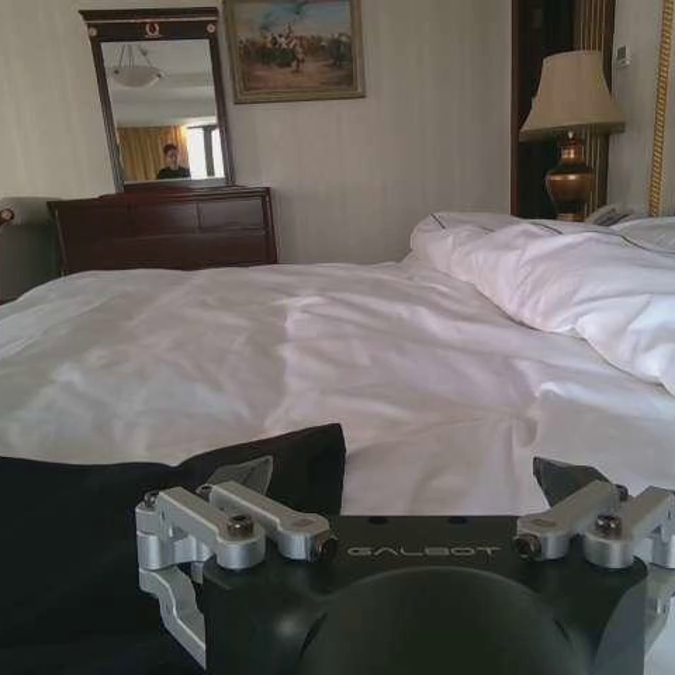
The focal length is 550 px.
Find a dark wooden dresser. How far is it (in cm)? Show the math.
Position in the image: (166, 228)
Opposite edges: (59, 233), (272, 225)
Apparent span = √((272 − 59)² + (233 − 225)²) = 213 px
Physical span ≈ 113.5 cm
Depth = focal length × physical span / apparent span = 550 × 113.5 / 213 = 293.1 cm
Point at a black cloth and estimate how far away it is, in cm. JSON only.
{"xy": [38, 594], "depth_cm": 31.8}
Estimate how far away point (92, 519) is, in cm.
37.5
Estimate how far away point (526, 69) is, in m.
3.364
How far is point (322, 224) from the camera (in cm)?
357.4
